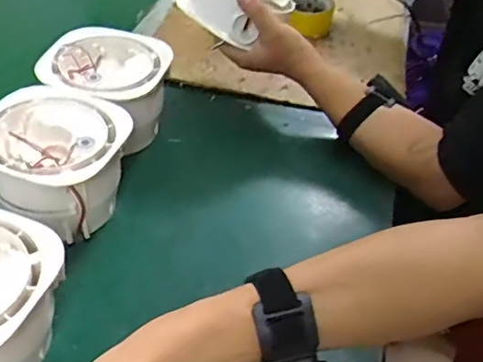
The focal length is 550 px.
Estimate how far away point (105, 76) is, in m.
0.615
